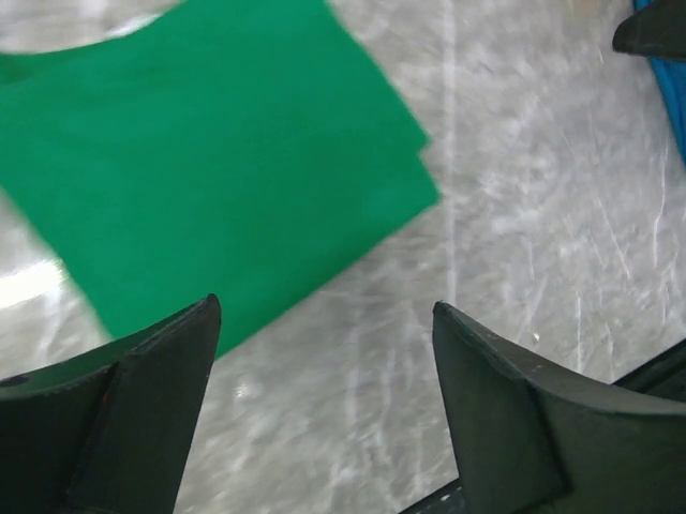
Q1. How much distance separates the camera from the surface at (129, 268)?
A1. That's 26.1cm.

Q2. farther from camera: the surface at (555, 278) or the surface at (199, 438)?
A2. That's the surface at (555, 278).

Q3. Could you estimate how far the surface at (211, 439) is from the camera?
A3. Depth: 28.5cm.

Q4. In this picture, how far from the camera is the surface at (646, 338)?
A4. It's 38.8cm away.

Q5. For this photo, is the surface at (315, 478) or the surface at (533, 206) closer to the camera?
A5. Looks like the surface at (315, 478).

